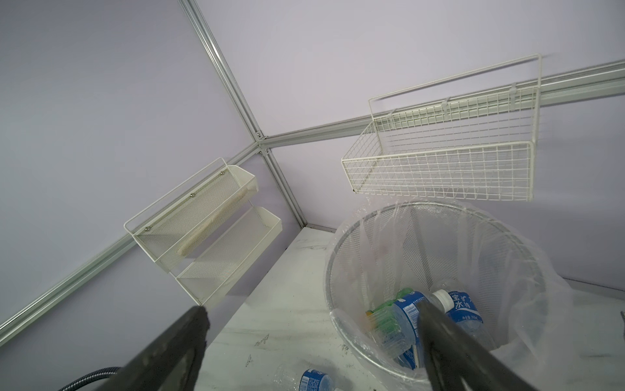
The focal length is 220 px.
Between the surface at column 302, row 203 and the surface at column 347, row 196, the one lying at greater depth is the surface at column 302, row 203.
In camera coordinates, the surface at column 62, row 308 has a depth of 507 millimetres.
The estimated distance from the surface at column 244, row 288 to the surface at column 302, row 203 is 387 millimetres.
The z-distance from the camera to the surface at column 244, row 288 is 833 millimetres.
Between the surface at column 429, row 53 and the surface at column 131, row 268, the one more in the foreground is the surface at column 429, row 53.
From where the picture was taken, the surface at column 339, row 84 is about 524 millimetres away.
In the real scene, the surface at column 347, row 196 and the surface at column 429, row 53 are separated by 443 millimetres, point to point.
